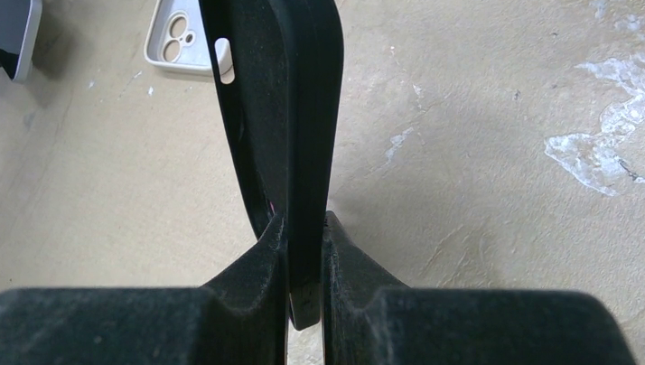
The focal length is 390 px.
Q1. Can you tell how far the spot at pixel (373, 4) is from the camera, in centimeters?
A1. 21.7

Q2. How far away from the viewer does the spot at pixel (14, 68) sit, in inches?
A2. 12.5

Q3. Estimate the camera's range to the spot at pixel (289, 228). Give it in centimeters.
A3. 10.7

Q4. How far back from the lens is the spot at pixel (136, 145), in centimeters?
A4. 27.6

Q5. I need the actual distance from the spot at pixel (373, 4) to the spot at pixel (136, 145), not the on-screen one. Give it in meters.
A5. 0.186

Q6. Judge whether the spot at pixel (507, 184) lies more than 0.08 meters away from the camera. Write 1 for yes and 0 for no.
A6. 1

